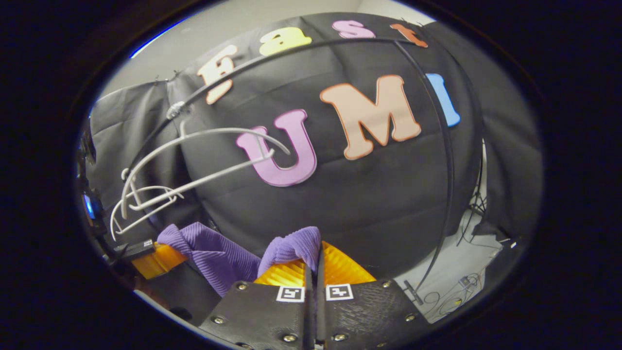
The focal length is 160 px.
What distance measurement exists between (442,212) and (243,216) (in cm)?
100.0

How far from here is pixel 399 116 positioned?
1.596 ft

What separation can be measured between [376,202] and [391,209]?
8.9cm

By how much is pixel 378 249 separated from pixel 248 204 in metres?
0.68

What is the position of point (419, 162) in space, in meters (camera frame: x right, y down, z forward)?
(0.449, -0.080, 0.541)

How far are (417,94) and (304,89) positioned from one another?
1.545ft

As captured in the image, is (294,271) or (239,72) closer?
(294,271)

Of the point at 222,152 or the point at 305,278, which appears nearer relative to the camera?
the point at 305,278

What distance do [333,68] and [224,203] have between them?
769 millimetres

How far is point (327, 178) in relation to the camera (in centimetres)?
59.3

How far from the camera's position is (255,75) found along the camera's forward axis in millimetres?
487

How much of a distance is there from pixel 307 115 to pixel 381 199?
1.547 feet

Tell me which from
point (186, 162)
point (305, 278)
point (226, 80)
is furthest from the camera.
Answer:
point (186, 162)

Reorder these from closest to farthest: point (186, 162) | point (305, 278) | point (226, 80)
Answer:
point (305, 278) → point (226, 80) → point (186, 162)

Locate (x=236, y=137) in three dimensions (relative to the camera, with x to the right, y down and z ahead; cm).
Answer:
(-30.9, -19.3, 56.7)

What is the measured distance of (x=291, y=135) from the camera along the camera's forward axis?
557 mm

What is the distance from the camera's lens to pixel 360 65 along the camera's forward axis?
0.43m

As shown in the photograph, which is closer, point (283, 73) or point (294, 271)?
point (294, 271)

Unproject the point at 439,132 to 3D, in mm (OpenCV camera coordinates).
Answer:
(563, -233, 491)

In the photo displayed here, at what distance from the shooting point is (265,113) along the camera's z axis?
1.765 ft

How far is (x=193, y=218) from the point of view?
1.778 ft

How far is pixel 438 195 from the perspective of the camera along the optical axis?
1.880ft

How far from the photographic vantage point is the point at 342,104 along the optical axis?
1.583ft
